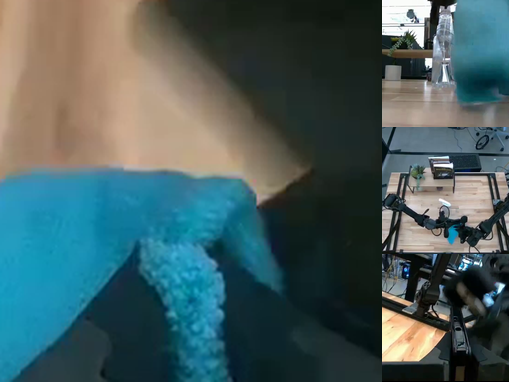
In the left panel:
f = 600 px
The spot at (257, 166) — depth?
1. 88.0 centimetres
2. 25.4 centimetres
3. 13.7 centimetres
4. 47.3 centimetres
4.

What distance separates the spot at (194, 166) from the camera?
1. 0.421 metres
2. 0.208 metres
1.

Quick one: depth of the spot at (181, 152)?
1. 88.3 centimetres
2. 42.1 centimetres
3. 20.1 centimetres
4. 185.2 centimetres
2.

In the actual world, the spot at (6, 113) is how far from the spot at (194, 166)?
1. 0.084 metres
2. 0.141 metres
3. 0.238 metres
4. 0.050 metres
2.

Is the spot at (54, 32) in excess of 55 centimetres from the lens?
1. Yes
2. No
2.

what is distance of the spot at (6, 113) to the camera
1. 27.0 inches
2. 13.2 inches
2.

